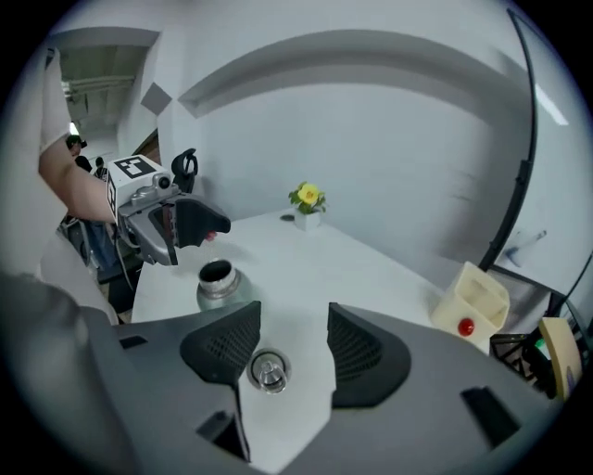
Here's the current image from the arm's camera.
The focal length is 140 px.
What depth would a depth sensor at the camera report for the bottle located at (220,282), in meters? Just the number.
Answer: 0.126
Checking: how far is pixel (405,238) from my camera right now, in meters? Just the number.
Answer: 0.594
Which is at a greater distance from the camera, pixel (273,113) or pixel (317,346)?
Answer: pixel (273,113)
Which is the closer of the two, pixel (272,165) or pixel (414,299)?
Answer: pixel (414,299)
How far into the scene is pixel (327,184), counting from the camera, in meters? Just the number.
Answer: 0.639
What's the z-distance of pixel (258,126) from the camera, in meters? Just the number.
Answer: 0.623
